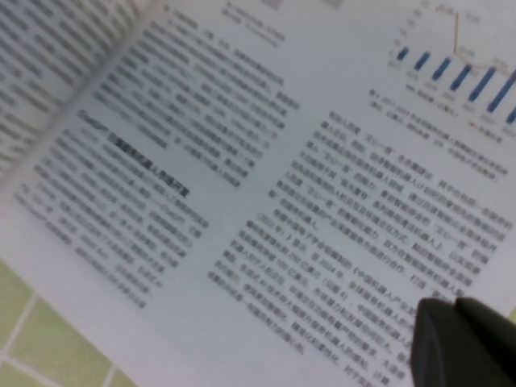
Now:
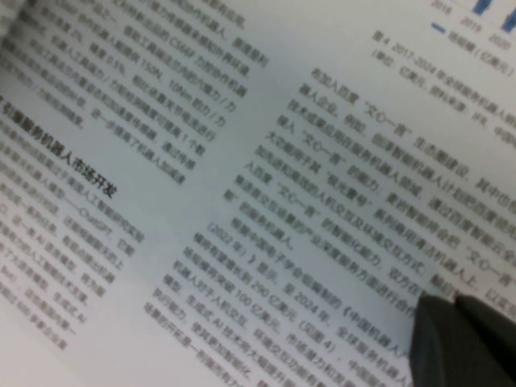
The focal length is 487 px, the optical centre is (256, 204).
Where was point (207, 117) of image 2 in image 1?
[257, 142]
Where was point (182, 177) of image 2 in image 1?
[238, 182]
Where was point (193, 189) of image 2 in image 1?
[246, 190]
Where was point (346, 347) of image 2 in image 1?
[355, 295]
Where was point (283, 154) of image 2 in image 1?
[310, 166]
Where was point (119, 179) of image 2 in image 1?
[192, 184]
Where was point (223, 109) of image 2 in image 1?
[268, 137]
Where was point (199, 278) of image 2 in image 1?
[250, 252]
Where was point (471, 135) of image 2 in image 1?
[434, 153]
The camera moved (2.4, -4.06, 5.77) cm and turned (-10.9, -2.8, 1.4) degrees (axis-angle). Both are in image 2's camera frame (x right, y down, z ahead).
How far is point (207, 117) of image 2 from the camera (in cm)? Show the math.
Match in image 1: (257, 142)
Lens distortion: small
With the camera's turn undone = (257, 142) rotated by (10.9, 2.8, -1.4) degrees = (279, 44)
Disparity in y = 44 - 117 = -73 px
Pixels from centre = 44 - 204 = -160 px
Depth = (focal length × move down - pixels from centre × move ahead) / disparity = (487 × (-4.06) - (-160) × 5.77) / (-73) = (-1977.22 - (-923.2)) / (-73) = -1054.02 / (-73) = 14.4 cm
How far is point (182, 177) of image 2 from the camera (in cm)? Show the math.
Match in image 1: (238, 182)
Lens distortion: small
With the camera's turn undone = (238, 182) rotated by (10.9, 2.8, -1.4) degrees = (260, 87)
Disparity in y = 87 - 177 = -90 px
Pixels from centre = 87 - 204 = -117 px
Depth = (focal length × move down - pixels from centre × move ahead) / disparity = (487 × (-4.06) - (-117) × 5.77) / (-90) = (-1977.22 - (-675.09)) / (-90) = -1302.13 / (-90) = 14.5 cm
